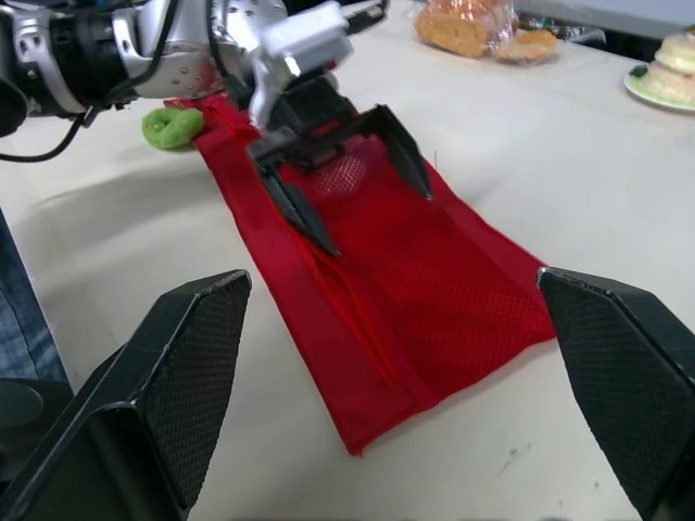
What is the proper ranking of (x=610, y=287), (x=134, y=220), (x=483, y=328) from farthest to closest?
1. (x=134, y=220)
2. (x=483, y=328)
3. (x=610, y=287)

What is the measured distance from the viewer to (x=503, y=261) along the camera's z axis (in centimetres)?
30.1

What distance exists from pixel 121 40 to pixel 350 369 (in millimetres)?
266

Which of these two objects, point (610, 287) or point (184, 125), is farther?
point (184, 125)

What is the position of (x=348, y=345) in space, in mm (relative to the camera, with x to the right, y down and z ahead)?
(-1, 54, 261)

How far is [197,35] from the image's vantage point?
280 millimetres

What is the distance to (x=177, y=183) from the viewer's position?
0.397 meters

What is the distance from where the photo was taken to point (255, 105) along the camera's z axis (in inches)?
10.46

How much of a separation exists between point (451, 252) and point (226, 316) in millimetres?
244

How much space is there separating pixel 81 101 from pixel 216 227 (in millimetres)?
130

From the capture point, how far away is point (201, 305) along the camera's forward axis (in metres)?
0.075

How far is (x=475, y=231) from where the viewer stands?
32.6cm

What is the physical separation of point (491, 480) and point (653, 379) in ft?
0.553

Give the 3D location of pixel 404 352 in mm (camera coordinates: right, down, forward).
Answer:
(33, 56, 256)

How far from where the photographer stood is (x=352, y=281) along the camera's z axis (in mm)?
292

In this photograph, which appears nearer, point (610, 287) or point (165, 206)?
point (610, 287)

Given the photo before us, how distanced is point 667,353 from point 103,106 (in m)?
0.372

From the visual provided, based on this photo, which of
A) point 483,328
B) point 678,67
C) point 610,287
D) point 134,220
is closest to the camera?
point 610,287

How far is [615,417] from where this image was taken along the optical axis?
0.072 m

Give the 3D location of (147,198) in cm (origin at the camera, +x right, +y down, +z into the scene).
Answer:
(-18.3, -5.5, 38.3)

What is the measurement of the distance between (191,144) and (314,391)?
0.320 metres

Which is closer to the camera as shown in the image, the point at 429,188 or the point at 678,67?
the point at 429,188

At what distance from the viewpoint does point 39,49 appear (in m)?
0.279
